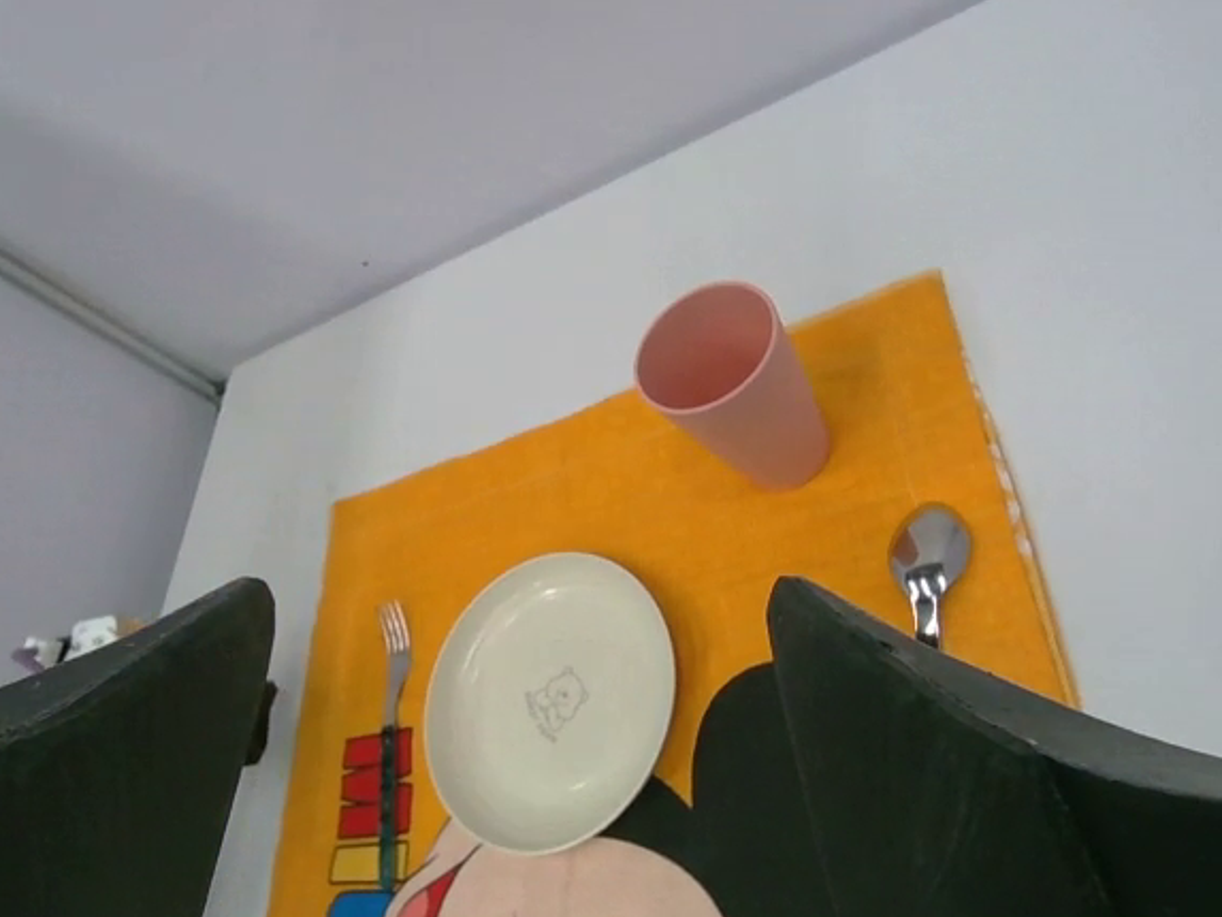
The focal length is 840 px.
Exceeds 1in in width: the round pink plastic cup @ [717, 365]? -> yep
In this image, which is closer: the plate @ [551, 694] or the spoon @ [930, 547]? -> the spoon
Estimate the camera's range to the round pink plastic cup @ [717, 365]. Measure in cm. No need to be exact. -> 52cm
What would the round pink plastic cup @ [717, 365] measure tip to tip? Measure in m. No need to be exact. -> 0.13m
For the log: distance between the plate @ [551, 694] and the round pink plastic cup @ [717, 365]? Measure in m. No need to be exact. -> 0.25m
